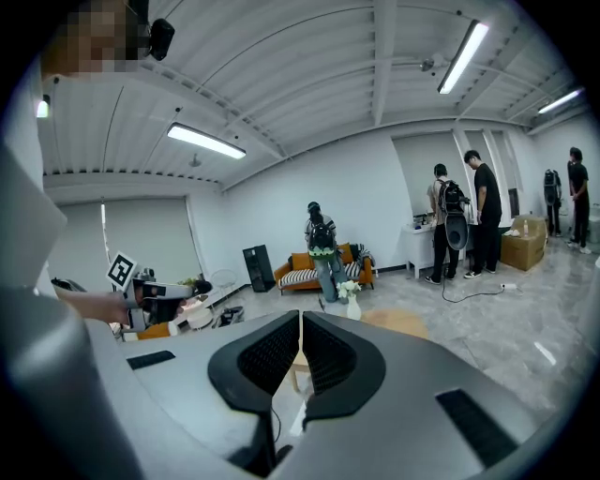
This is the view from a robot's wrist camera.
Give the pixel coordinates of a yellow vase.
no yellow vase in this image

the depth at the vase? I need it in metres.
0.91

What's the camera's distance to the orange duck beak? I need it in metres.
not in view

